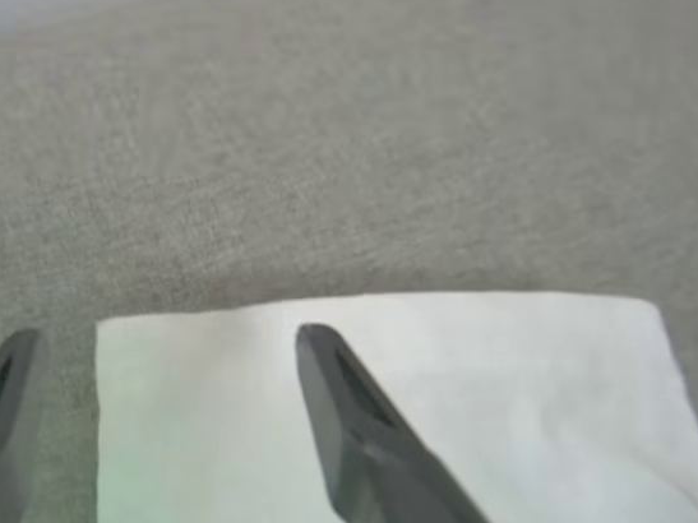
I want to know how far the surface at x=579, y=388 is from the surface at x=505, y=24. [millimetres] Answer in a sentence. The distance from the surface at x=579, y=388 to the surface at x=505, y=24 is 110 mm.
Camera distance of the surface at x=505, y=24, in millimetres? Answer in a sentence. The camera is separated from the surface at x=505, y=24 by 208 mm.
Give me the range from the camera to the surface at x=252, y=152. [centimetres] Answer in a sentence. The camera sees the surface at x=252, y=152 at a depth of 16.4 cm.
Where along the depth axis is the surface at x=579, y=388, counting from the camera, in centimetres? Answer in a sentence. In camera coordinates, the surface at x=579, y=388 has a depth of 16.6 cm.
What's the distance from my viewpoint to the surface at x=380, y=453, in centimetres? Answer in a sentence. From the lens, the surface at x=380, y=453 is about 8.2 cm away.
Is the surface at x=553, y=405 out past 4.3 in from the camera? yes
